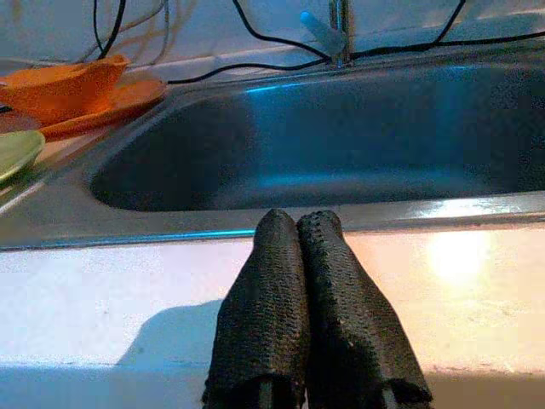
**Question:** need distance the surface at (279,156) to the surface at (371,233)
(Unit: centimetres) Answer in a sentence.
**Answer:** As the crow flies, the surface at (279,156) to the surface at (371,233) is 38.0 cm.

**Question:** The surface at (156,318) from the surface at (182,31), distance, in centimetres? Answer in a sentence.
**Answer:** Taking depth into account, the surface at (156,318) and the surface at (182,31) are 53.5 cm apart.

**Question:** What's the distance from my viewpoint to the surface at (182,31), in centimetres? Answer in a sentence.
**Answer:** The surface at (182,31) is at a depth of 54.2 cm.

